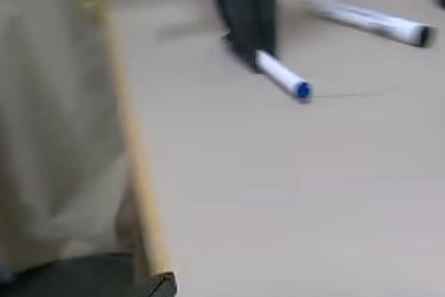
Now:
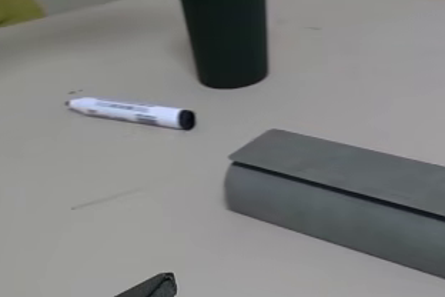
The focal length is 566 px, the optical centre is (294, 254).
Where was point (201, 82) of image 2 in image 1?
[441, 3]
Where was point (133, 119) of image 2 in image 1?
[367, 27]
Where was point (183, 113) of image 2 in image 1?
[424, 29]
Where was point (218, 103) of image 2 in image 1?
out of view
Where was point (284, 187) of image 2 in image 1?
out of view
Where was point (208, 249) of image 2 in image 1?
[435, 163]
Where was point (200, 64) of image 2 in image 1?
out of view
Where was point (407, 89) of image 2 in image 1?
out of view
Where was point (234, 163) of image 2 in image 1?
out of view
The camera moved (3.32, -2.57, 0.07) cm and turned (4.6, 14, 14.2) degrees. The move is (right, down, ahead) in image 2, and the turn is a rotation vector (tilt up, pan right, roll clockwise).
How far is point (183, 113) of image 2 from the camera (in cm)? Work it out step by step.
Match in image 1: (424, 29)
Lens distortion: small
Corrected for the turn = (424, 29) rotated by (-4.6, -14, -14.2) degrees = (232, 76)
Shift in x = 232 - 183 = 49 px
Pixels from centre = 232 - 294 = -62 px
Depth = (focal length * move right - pixels from centre * move ahead) / shift = (566 * 3.32 - (-62) * 0.07) / 49 = (1879.12 - (-4.34)) / 49 = 1883.46 / 49 = 38.4 cm
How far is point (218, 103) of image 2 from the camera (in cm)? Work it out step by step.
Match in image 1: out of view, so can't triangulate
Depth ~ 41.4 cm
